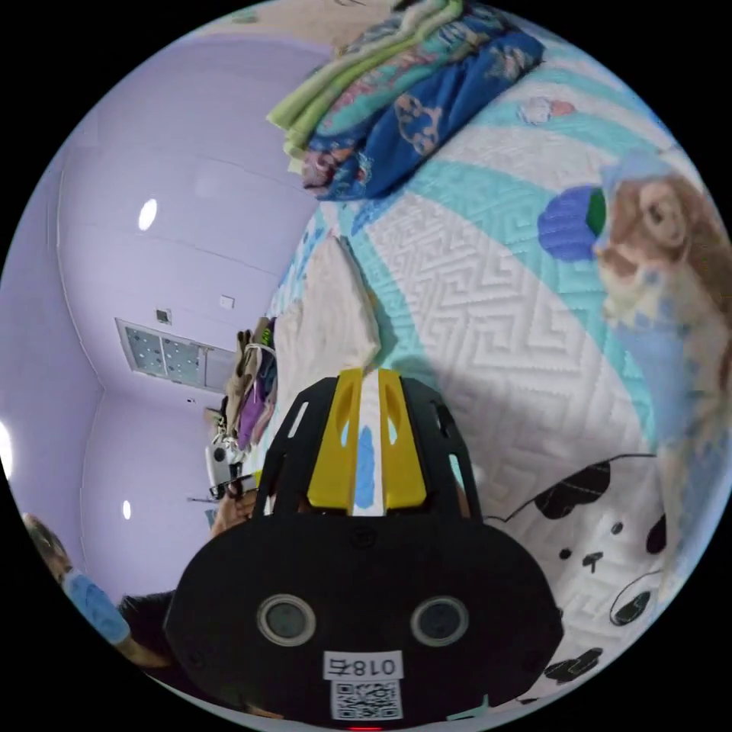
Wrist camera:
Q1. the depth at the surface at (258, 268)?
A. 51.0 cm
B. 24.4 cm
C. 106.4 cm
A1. C

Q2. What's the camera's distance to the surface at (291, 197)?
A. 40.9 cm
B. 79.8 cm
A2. B

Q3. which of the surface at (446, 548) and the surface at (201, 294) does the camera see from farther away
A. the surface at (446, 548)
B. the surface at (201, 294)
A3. B

